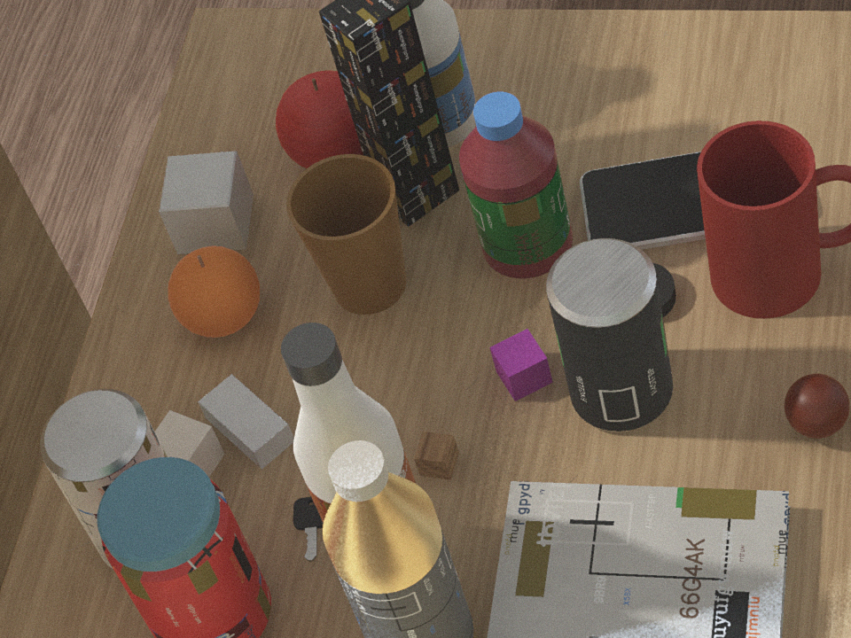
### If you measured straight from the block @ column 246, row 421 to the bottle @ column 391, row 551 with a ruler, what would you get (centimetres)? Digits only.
26

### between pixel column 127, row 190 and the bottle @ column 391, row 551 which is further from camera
pixel column 127, row 190

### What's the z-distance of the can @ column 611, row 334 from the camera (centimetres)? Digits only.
125

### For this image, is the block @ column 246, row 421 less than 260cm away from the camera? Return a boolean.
true

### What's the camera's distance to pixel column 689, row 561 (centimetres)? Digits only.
125

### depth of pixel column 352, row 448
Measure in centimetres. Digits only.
112

